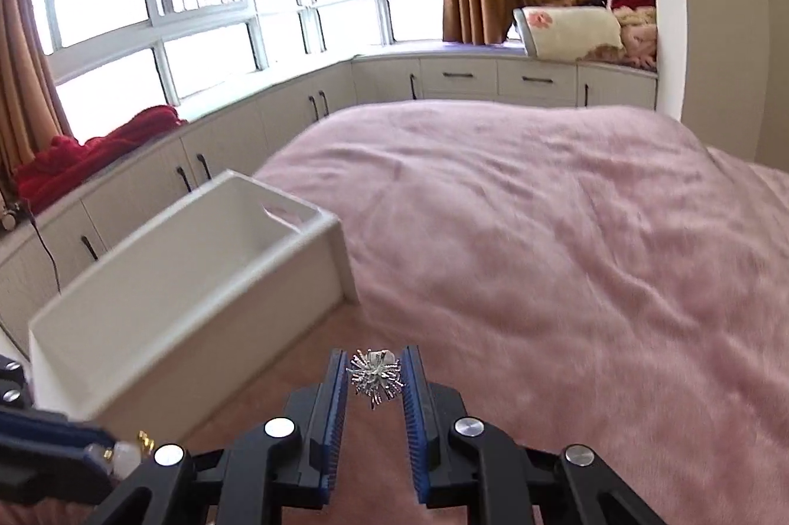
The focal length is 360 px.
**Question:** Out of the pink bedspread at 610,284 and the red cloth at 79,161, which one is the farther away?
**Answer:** The red cloth sits farther back.

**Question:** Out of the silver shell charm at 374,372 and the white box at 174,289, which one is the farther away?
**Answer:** The white box sits farther back.

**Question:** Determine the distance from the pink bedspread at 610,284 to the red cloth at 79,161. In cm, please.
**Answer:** I get 111.3 centimetres.

